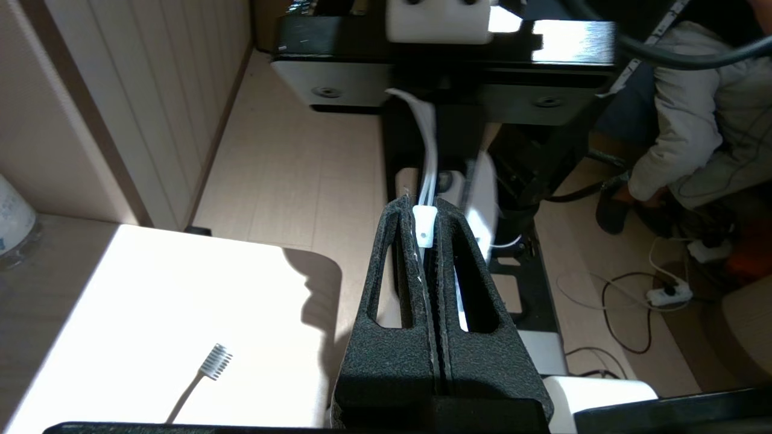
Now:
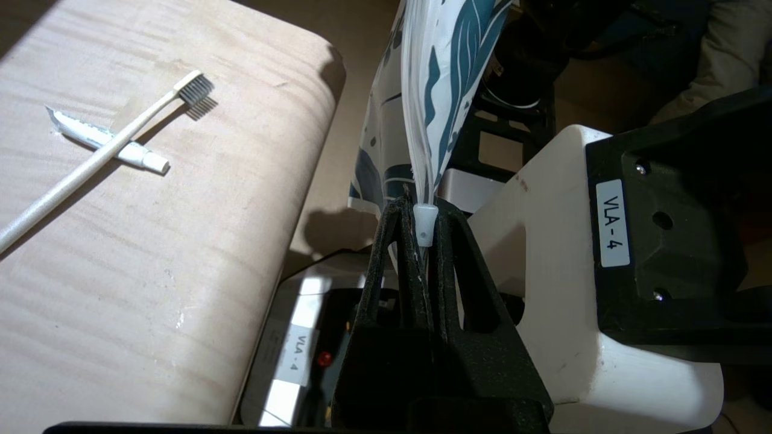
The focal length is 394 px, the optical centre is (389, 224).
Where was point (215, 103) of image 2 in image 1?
[230, 358]
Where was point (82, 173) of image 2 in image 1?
out of view
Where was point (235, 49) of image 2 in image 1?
[241, 291]
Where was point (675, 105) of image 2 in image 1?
[649, 160]
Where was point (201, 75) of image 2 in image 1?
[216, 345]
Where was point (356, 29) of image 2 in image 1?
[337, 139]
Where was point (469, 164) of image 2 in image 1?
hidden
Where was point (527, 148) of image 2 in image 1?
[520, 279]
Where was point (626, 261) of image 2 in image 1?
out of view
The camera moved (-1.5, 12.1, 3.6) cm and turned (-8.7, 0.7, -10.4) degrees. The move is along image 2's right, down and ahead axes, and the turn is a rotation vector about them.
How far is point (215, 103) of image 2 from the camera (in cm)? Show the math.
Match in image 1: (230, 358)
Lens distortion: small
Without the rotation = (230, 358) rotated by (8.7, -0.7, 10.4) degrees = (214, 265)
Disparity in y = 265 - 103 = 162 px
Pixels from centre = 265 - 224 = 41 px
Depth = (focal length × move down - pixels from centre × move ahead) / disparity = (394 × 12.1 - 41 × 3.6) / 162 = (4767.4 - 147.6) / 162 = 4619.8 / 162 = 28.5 cm
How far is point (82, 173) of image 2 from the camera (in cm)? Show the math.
Match in image 1: out of view, so can't triangulate
Depth ≈ 22.3 cm
